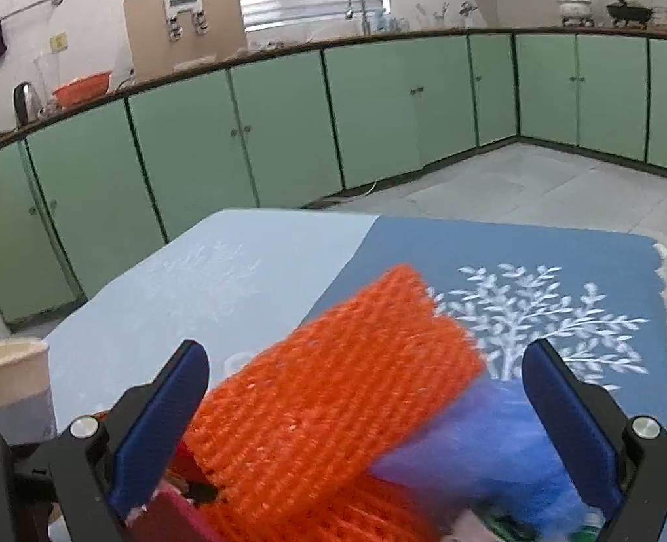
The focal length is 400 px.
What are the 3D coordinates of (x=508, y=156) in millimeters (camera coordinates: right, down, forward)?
(1025, -666, 2129)

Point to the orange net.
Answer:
(326, 436)

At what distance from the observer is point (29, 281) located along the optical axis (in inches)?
50.36

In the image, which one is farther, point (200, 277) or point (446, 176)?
point (446, 176)

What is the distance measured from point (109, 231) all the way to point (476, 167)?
184.9 cm

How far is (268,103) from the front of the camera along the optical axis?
1.57 metres

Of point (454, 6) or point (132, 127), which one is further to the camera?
point (454, 6)

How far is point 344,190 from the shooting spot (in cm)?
190.7

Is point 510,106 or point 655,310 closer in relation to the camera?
point 655,310

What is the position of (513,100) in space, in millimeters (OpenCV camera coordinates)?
(1137, -1077, 2206)

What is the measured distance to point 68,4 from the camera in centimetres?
132.1

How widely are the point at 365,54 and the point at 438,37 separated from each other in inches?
18.50

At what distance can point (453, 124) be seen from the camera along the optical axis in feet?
6.71

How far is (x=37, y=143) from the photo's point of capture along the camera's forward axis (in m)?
1.11

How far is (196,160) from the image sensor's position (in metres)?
1.52

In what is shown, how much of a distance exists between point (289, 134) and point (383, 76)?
0.55 meters

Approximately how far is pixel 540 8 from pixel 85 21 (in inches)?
113.56

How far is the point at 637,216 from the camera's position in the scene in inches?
50.46
